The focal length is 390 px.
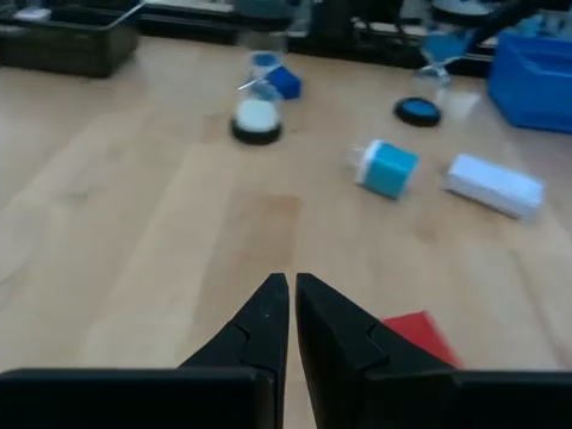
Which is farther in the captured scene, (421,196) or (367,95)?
(367,95)

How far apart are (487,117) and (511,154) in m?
0.068

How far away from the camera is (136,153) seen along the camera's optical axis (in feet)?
0.964

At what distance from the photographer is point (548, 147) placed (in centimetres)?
37.5

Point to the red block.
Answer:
[417,334]

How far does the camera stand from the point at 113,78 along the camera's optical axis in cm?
38.6

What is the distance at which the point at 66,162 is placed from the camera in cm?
27.5

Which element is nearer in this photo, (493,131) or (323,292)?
(323,292)

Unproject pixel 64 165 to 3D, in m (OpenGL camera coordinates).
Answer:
(-0.164, 0.037, -0.272)

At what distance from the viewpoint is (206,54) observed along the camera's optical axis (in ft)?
1.498

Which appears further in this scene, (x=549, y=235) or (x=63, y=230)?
(x=549, y=235)

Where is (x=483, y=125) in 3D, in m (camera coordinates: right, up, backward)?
(0.191, 0.086, -0.392)

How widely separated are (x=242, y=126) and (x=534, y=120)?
28.1 centimetres

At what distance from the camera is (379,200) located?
0.284 metres

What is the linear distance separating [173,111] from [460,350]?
291 mm

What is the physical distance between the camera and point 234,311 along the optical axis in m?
0.201

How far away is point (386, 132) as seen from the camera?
0.361 m

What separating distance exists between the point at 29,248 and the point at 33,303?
0.042 meters
